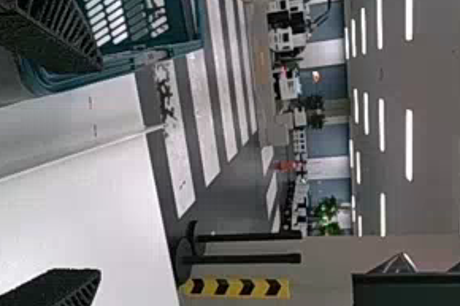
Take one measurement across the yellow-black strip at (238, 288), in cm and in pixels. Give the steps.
Real size ~ 77.4 cm
Endpoints: (184, 287), (289, 289)
Size in the image = sqrt((289 - 184)**2 + (289 - 287)**2) = 105 px
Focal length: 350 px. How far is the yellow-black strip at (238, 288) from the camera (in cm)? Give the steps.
Depth = focal length * real size / size in the image = 350 * 77.4 / 105 = 258.0 cm
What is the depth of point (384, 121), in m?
7.73
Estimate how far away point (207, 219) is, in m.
3.25
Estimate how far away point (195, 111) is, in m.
3.13
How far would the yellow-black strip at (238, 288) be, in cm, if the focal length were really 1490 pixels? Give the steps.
Depth = focal length * real size / size in the image = 1490 * 77.4 / 105 = 1098.3 cm
